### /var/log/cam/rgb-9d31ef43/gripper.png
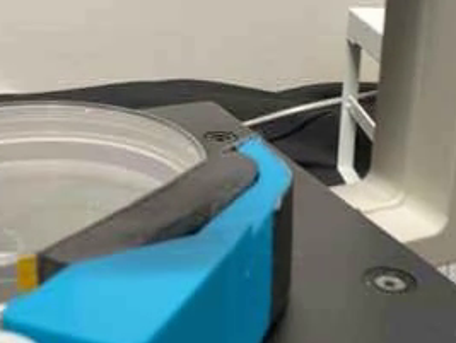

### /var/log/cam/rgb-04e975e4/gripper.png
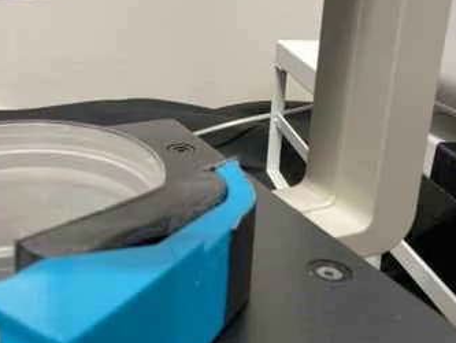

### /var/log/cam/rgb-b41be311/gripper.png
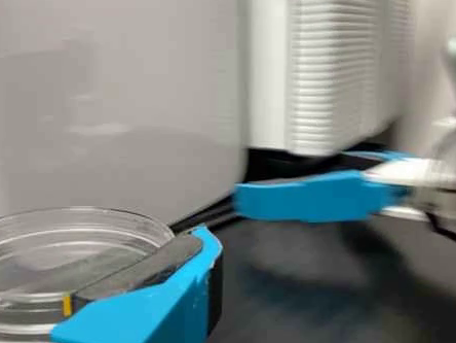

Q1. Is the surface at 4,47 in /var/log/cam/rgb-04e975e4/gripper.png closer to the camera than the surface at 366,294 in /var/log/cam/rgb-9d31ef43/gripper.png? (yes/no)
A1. no

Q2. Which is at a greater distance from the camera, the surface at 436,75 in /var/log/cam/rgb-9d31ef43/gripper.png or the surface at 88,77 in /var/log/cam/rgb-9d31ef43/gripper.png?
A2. the surface at 88,77 in /var/log/cam/rgb-9d31ef43/gripper.png

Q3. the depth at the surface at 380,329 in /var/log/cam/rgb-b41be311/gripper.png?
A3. roughly 24.2 centimetres

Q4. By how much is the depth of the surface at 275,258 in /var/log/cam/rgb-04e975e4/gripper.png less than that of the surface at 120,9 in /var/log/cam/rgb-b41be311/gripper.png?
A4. 10.4 centimetres

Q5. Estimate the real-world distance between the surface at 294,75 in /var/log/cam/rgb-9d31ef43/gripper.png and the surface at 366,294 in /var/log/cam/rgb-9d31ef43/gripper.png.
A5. roughly 91.0 centimetres

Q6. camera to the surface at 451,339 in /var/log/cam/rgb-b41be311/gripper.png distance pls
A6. roughly 23.5 centimetres

